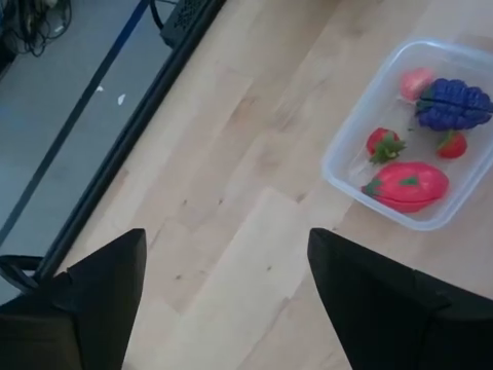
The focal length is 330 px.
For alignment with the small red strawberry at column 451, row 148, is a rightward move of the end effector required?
Yep
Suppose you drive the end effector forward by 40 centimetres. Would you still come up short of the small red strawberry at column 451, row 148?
Nope
